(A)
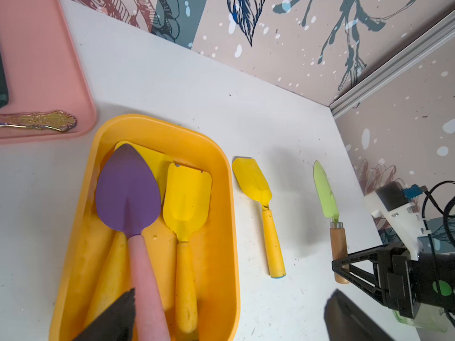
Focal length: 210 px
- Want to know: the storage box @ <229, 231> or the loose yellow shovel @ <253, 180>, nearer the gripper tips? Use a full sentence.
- In the comparison of the storage box @ <229, 231> and the loose yellow shovel @ <253, 180>, the gripper's nearest is the storage box.
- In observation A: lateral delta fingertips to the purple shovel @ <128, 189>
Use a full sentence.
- Relative to the jaws, the side-to-side position of the purple shovel @ <128, 189> is 12.4 cm to the left.
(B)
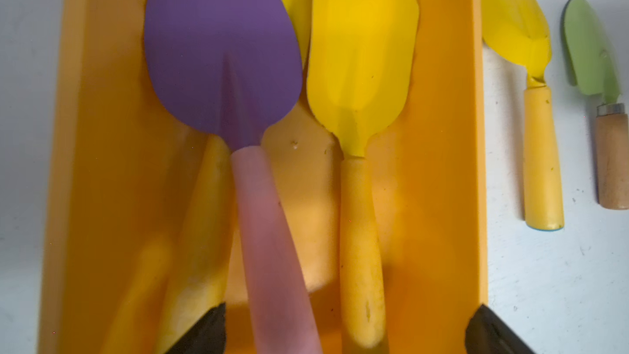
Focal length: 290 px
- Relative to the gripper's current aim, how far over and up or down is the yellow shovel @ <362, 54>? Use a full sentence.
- For the TCP to aim directly at the yellow shovel @ <362, 54>, the required in-plane correction is 0.7 cm to the right and 5.7 cm up.
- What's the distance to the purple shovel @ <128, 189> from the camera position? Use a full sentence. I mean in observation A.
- Relative to the camera, the purple shovel @ <128, 189> sits at a depth of 25.0 cm.
